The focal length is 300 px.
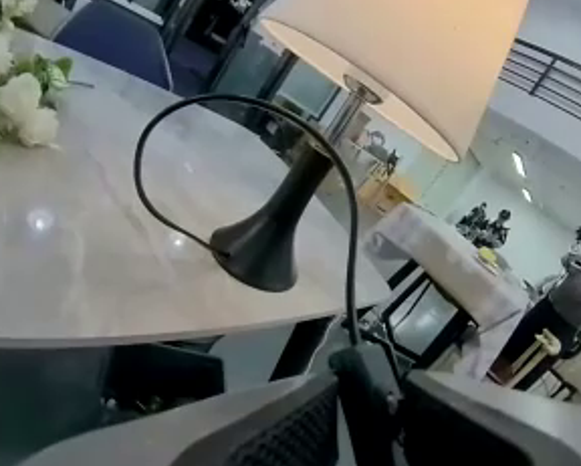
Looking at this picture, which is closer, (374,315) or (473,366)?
(473,366)

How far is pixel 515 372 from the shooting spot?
1091mm

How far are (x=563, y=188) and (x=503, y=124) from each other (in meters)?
1.442

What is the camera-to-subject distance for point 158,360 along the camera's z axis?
2.282 ft

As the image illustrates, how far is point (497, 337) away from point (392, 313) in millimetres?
926

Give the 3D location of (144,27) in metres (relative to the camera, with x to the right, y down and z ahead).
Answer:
(-0.555, -0.718, 0.961)

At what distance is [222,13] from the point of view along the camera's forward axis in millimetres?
2894

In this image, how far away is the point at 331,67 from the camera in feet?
0.825

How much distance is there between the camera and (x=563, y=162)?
3092 millimetres

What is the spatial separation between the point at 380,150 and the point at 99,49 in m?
3.992

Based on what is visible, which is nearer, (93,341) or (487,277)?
(93,341)

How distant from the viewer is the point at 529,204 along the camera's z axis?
392.0 cm

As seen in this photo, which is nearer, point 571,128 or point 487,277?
point 487,277

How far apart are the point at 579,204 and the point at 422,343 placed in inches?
154.49

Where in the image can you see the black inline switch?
[368, 436]

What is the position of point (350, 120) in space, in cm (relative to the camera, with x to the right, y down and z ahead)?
(5.1, -10.3, 26.3)

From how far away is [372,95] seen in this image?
0.253 metres

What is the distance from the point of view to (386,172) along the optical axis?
4478mm
